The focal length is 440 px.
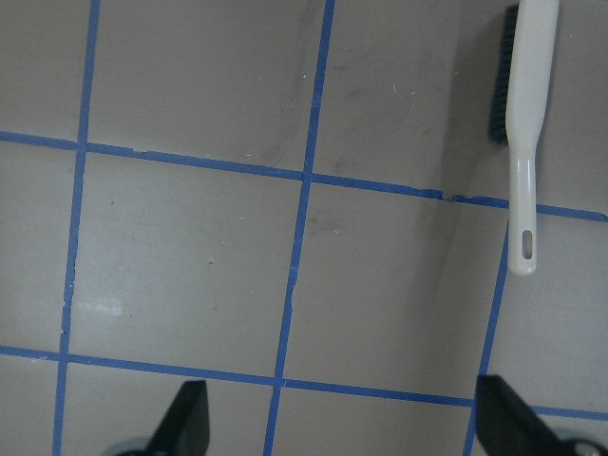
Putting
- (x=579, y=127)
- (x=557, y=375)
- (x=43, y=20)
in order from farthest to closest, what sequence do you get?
(x=557, y=375)
(x=579, y=127)
(x=43, y=20)

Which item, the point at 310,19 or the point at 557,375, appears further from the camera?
the point at 557,375

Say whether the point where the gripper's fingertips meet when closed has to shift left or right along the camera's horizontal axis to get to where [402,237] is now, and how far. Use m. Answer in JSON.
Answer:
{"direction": "right", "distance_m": 0.097}

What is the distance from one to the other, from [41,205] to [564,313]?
60.5 centimetres

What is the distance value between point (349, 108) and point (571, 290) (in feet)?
1.09

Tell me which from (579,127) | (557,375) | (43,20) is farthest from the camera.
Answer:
(557,375)

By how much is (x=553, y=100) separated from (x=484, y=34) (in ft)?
0.35

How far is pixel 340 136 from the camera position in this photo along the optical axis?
1.578ft

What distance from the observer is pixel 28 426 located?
0.51 metres

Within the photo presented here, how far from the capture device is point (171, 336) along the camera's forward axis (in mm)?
500

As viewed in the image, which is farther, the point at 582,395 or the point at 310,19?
the point at 582,395

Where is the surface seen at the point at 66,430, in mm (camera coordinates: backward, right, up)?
(-509, -277, -233)

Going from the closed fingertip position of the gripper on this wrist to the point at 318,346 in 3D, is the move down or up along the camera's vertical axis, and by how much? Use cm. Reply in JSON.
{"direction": "down", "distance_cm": 7.7}

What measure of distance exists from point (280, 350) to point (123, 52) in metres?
0.36

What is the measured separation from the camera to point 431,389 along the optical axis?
0.52m

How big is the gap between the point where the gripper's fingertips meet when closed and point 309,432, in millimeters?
403

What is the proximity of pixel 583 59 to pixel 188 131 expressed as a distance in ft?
1.44

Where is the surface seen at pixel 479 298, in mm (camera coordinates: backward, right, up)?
(-509, 201, -80)

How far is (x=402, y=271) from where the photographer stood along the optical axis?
19.74 inches

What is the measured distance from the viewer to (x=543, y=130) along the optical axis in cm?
48.9

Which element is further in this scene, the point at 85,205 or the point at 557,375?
the point at 557,375

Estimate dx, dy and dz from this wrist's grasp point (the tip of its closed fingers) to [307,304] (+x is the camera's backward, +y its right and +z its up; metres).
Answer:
(-0.341, -0.010, -0.027)

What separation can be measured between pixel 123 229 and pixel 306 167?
212 mm

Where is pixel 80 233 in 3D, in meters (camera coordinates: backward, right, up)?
(-0.482, -0.246, -0.004)

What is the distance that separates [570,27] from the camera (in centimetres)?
47.6

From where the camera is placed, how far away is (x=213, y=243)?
489 millimetres

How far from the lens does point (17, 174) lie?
18.59 inches
